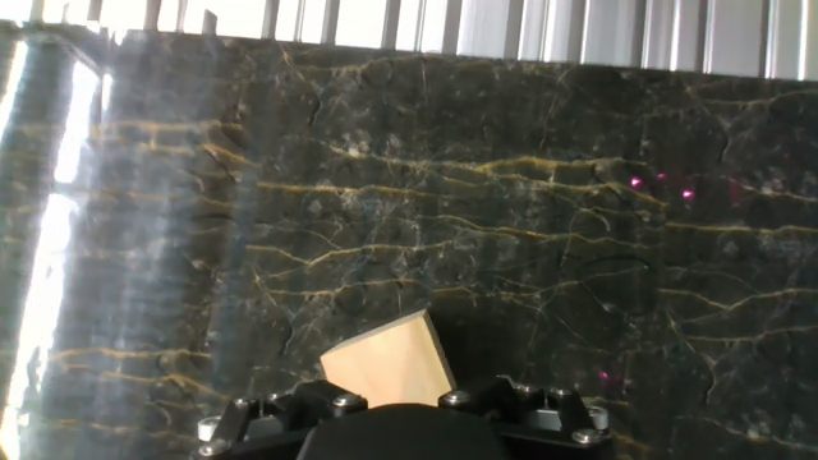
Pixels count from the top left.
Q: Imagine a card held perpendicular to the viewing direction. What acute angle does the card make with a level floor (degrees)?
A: roughly 6 degrees
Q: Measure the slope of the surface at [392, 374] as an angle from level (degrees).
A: roughly 4 degrees
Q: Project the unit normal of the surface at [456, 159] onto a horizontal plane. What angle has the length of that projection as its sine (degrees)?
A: roughly 0 degrees
